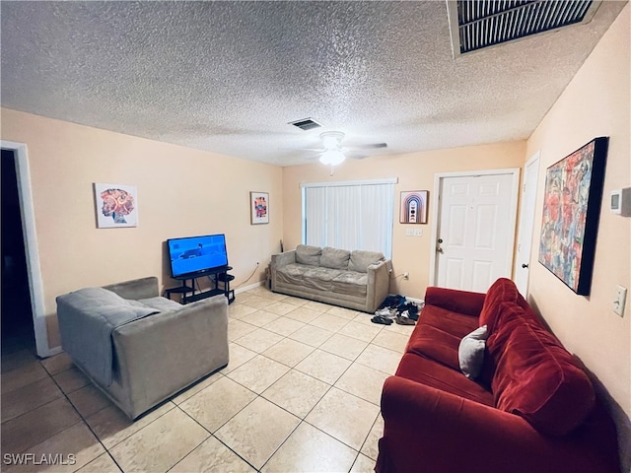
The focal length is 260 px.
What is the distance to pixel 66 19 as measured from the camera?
1.22 meters

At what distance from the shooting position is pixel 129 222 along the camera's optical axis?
318cm

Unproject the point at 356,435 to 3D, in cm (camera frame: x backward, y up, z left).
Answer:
(-173, -134, -28)

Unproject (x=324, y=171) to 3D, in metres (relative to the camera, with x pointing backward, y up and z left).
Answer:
(-4.89, 1.23, -0.18)

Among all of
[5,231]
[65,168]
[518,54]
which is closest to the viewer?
[518,54]

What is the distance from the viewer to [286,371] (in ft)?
7.93

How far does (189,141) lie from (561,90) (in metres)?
3.82

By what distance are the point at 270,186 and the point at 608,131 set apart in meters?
4.61

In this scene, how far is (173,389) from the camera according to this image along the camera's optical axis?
2043 mm

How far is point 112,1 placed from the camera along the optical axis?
1.12 m

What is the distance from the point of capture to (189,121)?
2.65 metres

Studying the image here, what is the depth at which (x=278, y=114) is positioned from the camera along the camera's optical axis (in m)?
2.42

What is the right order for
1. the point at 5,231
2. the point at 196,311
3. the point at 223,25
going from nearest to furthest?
the point at 223,25
the point at 196,311
the point at 5,231

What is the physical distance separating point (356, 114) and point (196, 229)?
2.87 meters

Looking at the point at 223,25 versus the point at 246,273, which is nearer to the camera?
the point at 223,25

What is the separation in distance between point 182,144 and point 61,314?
94.3 inches

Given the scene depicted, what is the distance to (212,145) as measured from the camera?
3.63 metres

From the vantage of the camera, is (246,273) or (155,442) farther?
(246,273)

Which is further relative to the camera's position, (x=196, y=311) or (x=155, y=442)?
(x=196, y=311)

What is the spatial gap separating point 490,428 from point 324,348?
1.91 meters

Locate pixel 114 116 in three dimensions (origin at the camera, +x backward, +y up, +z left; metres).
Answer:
(-2.49, 1.16, 1.95)

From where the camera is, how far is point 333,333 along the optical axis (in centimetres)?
315

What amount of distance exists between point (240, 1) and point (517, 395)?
2137 mm
